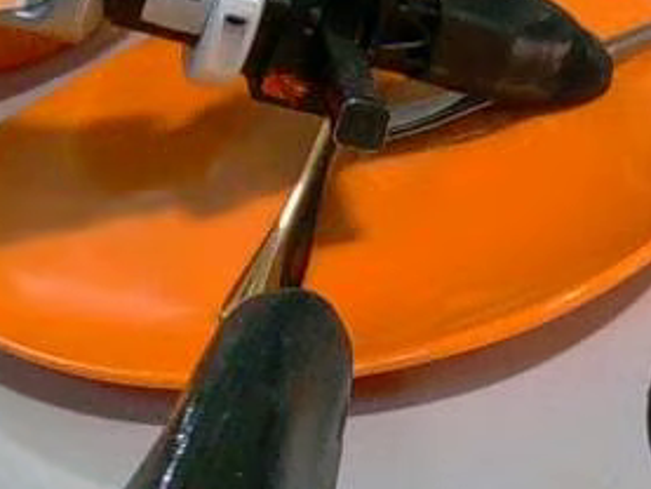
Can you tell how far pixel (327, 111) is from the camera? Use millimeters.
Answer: 245 millimeters from the camera.
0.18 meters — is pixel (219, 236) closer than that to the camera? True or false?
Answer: false
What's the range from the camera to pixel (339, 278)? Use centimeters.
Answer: It's 23.9 centimeters away.
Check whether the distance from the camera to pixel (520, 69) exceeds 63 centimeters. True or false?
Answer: false
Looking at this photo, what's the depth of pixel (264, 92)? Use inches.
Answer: Its depth is about 10.3 inches.
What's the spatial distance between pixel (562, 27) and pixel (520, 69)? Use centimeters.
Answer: Just about 1.7 centimeters.
